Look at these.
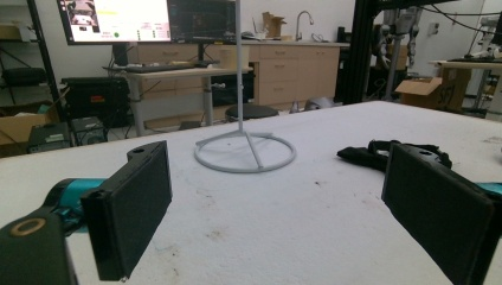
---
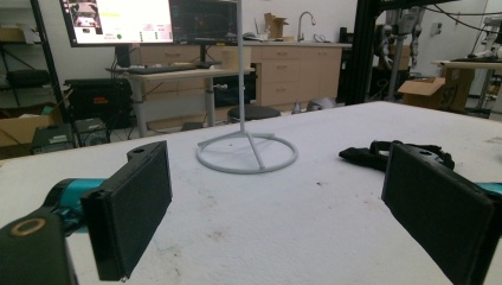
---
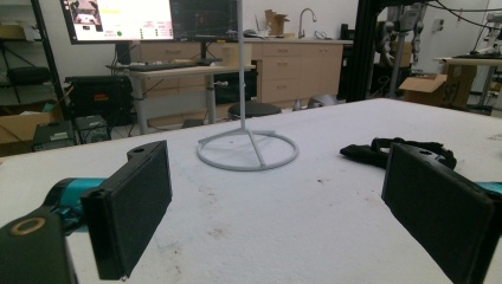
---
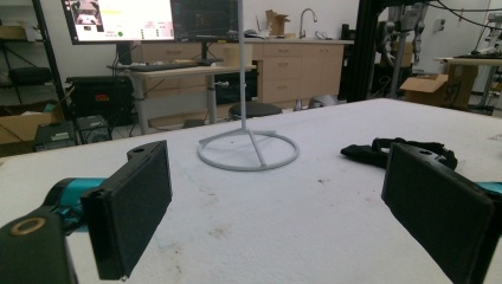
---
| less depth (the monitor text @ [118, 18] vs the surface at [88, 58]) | the monitor text @ [118, 18] |
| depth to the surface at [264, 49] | 282 centimeters |
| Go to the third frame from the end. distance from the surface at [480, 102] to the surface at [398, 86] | 105 centimeters |
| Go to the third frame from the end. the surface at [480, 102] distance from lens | 336 centimeters |
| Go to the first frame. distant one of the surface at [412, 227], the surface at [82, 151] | the surface at [82, 151] |
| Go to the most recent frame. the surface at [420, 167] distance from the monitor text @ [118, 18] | 171 centimeters |
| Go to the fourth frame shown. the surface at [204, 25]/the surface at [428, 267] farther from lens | the surface at [204, 25] |
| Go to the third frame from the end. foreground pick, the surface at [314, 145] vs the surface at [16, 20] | the surface at [314, 145] |
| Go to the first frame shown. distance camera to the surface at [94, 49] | 252 centimeters |
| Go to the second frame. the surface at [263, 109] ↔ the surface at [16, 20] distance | 229 centimeters |
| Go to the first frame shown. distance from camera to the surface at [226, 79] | 271 centimeters |
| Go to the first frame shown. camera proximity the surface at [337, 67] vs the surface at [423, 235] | the surface at [423, 235] |
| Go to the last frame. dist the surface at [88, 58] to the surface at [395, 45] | 366 centimeters |
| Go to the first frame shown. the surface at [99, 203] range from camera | 6 centimeters |
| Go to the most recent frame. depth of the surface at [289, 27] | 330 centimeters |
